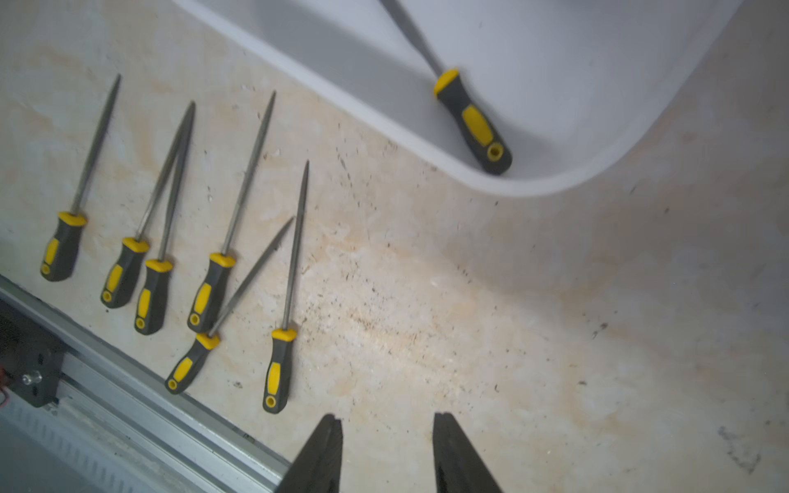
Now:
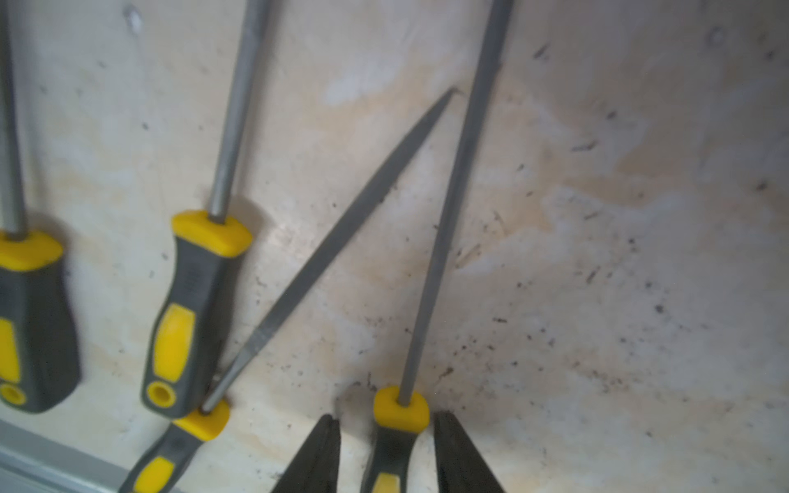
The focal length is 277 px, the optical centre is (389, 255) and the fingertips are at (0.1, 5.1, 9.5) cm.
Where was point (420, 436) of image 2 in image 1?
[290, 345]
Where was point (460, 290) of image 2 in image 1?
[304, 282]
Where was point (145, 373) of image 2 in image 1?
[191, 310]
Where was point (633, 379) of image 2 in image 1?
[374, 323]
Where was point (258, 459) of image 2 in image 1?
[228, 372]
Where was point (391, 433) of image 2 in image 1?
[278, 341]
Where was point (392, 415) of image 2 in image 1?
[279, 335]
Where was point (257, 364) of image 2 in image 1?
[232, 317]
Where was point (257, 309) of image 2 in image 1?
[234, 290]
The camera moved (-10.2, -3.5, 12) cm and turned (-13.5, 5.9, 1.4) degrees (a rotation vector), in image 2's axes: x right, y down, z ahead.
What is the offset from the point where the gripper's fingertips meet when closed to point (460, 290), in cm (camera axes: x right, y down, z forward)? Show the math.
Same point in image 1: (304, 282)
Lens distortion: small
With the camera's turn undone = (304, 282) rotated by (13.5, -5.9, -1.4) degrees = (271, 219)
Disparity in x = 271 − 460 = -189 px
Pixels from centre = 271 − 389 = -118 px
Depth = (focal length × move right − pixels from centre × move ahead) ÷ disparity = (277 × (-10.2) − (-118) × 12) ÷ (-189) = (-2825.4 − (-1416)) ÷ (-189) = -1409.4 ÷ (-189) = 7.5 cm
Right of the camera = (x − centre x) × depth ÷ focal length = (460 − 389) × 7.5 ÷ 277 = 1.9 cm
Down from the camera = (y − centre y) × depth ÷ focal length = (290 − 255) × 7.5 ÷ 277 = 0.9 cm
Offset = (right, down, depth) − fingertips = (1.9, 0.9, 7.5) − (0.1, 5.1, 9.5) = (1.8, -4.2, -2.0) cm
Would closing now pinch that exact spot? no
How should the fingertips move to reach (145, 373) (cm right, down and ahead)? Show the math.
Same point in image 1: (191, 310)
Lens distortion: small
With the camera's turn undone = (191, 310) rotated by (13.5, -5.9, -1.4) degrees = (150, 251)
Disparity in y = 251 − 373 = -122 px
Pixels from centre = 251 − 255 = -4 px
Depth = (focal length × move down − pixels from centre × move ahead) ÷ disparity = (277 × (-3.5) − (-4) × 12) ÷ (-122) = (-969.5 − (-48)) ÷ (-122) = -921.5 ÷ (-122) = 7.6 cm
Right of the camera ≈ -6.7 cm
Down from the camera ≈ 3.0 cm
Offset = (right, down, depth) − fingertips = (-6.7, 3.0, 7.6) − (0.1, 5.1, 9.5) = (-6.8, -2.1, -1.9) cm
Would closing now pinch that exact spot? no
